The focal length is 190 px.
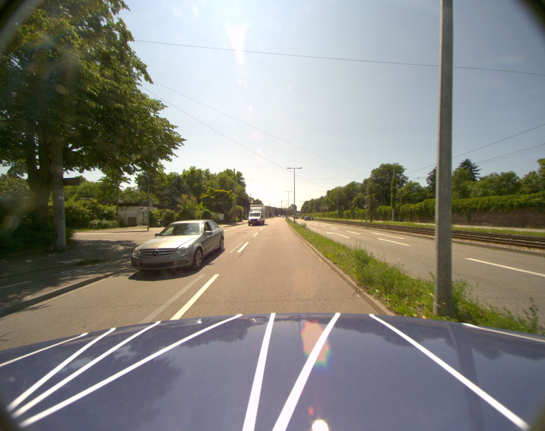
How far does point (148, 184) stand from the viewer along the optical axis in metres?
61.4

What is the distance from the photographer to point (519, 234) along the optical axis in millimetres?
14235

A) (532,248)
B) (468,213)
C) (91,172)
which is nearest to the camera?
(532,248)

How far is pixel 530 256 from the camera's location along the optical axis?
7574mm

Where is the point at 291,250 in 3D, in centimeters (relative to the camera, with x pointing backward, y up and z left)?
(-932, -157, -86)

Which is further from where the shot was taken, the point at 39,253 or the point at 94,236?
the point at 94,236

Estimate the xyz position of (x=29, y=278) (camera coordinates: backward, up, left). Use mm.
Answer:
(-5416, -1720, 6909)

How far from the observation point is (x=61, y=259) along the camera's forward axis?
7659mm

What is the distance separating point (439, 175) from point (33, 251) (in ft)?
43.1

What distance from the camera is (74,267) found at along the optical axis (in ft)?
22.1

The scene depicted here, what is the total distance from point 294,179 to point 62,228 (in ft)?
82.6

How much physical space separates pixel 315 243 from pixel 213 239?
5168 mm

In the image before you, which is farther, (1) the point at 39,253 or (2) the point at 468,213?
(2) the point at 468,213

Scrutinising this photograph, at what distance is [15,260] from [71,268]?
2.42m

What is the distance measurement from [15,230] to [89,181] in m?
51.0

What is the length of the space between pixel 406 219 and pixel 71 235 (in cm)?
4319

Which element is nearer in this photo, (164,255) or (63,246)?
(164,255)

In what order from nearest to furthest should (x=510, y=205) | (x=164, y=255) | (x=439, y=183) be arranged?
1. (x=439, y=183)
2. (x=164, y=255)
3. (x=510, y=205)

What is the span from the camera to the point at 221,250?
27.8 ft

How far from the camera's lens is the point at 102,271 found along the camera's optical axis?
20.6 ft

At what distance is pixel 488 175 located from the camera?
5928 cm

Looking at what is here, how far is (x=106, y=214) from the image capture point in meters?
25.1

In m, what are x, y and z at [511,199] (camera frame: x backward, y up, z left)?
(-19.12, 1.78, -23.74)
